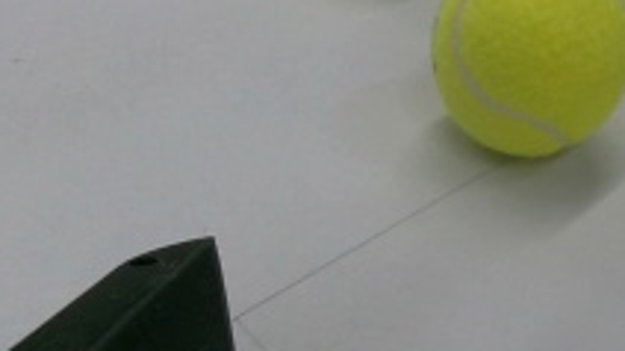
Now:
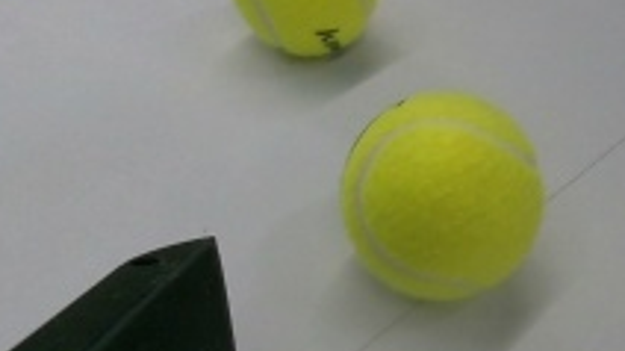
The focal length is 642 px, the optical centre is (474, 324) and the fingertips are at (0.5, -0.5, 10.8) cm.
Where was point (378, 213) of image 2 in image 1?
[476, 39]
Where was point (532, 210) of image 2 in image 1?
out of view
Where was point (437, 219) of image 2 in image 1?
[536, 43]
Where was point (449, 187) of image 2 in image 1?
[550, 11]
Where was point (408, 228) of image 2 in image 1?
[505, 53]
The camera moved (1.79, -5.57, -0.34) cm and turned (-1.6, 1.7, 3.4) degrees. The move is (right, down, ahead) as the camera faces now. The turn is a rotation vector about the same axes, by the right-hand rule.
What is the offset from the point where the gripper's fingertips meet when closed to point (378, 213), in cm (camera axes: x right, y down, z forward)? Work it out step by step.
In image 1: (476, 39)
Lens distortion: small
Without the rotation = (476, 39) rotated by (1.6, -1.7, -3.4) degrees = (439, 18)
Shift in y = 18 − 213 = -195 px
Pixels from centre = 18 − 324 = -306 px
Depth = (focal length × move down − pixels from centre × move ahead) / shift = (642 × (-5.57) − (-306) × (-0.34)) / (-195) = (-3575.94 − 104.04) / (-195) = -3679.98 / (-195) = 18.9 cm
Right of the camera = (x − centre x) × depth / focal length = (378 − 474) × 18.9 / 642 = -2.8 cm
Down from the camera = (y − centre y) × depth / focal length = (213 − 324) × 18.9 / 642 = -3.3 cm
From the fingertips = (right, down, depth) − fingertips = (-2.8, -3.3, 18.9) − (0.5, -0.5, 10.8) = (-3.3, -2.8, 8.1) cm
Is that point where the fingertips would close? no
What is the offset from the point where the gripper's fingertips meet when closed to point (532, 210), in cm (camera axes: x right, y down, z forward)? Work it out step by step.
In image 1: out of view, so can't triangulate
Estimated depth ≈ 19.9 cm
Right of the camera = (x − centre x) × depth / focal length = (532 − 474) × 19.9 / 642 = 1.8 cm
Down from the camera = (y − centre y) × depth / focal length = (210 − 324) × 19.9 / 642 = -3.5 cm
From the fingertips = (right, down, depth) − fingertips = (1.8, -3.5, 19.9) − (0.5, -0.5, 10.8) = (1.3, -3.0, 9.1) cm
Is that point where the fingertips would close? no
